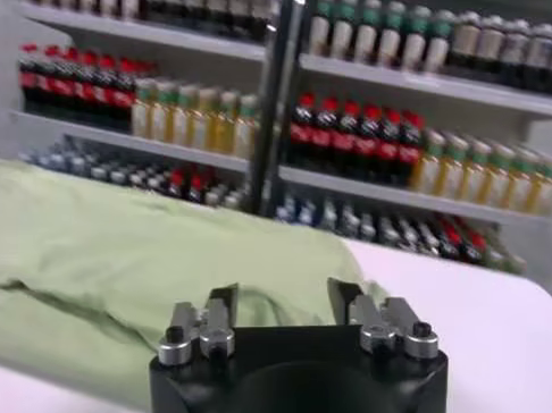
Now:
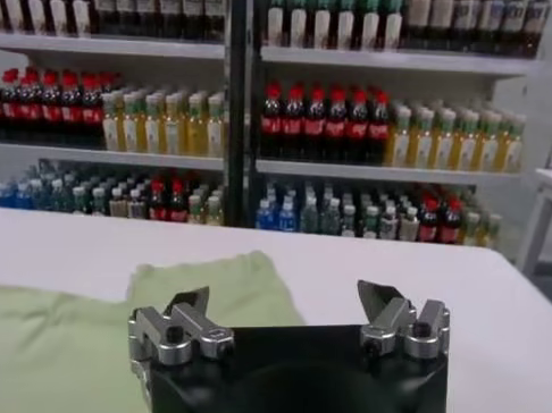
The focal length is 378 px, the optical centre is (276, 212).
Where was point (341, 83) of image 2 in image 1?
[375, 102]
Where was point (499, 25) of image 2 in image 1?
[546, 64]
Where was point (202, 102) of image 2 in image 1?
[234, 101]
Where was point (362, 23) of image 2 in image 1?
[406, 43]
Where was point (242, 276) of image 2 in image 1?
[263, 268]
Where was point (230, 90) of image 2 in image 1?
[264, 93]
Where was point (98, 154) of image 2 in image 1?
[123, 139]
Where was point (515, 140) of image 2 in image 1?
[549, 182]
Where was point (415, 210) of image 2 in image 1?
[434, 240]
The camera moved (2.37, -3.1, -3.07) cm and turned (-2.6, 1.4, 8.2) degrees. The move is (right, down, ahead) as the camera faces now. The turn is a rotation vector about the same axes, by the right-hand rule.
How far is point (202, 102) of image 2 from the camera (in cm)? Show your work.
In image 1: (234, 101)
Lens distortion: small
With the camera's turn undone = (234, 101) rotated by (2.6, -1.4, -8.2) degrees = (207, 90)
Disparity in y = 90 − 102 = -12 px
Pixels from centre = 90 − 212 = -122 px
Depth = (focal length × move down − pixels from centre × move ahead) / disparity = (378 × (-3.1) − (-122) × (-3.07)) / (-12) = (-1171.8 − 374.54) / (-12) = -1546.34 / (-12) = 128.9 cm
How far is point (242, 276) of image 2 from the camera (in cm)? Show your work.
In image 1: (263, 268)
Lens distortion: small
With the camera's turn undone = (263, 268) rotated by (2.6, -1.4, -8.2) degrees = (261, 253)
Disparity in y = 253 − 276 = -23 px
Pixels from centre = 253 − 212 = 41 px
Depth = (focal length × move down − pixels from centre × move ahead) / disparity = (378 × (-3.1) − 41 × (-3.07)) / (-23) = (-1171.8 − (-125.87)) / (-23) = -1045.93 / (-23) = 45.5 cm
